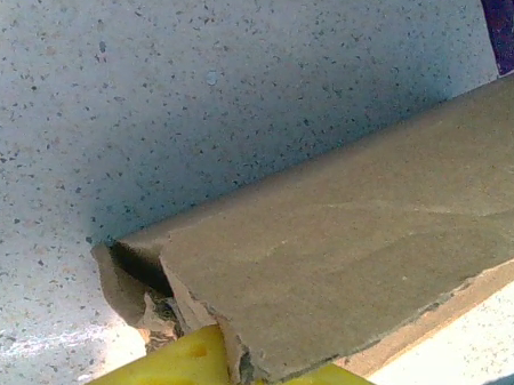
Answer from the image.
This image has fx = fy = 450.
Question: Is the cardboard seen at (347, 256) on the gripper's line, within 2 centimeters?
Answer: no

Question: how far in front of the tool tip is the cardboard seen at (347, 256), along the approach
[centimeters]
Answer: roughly 0.9 centimeters

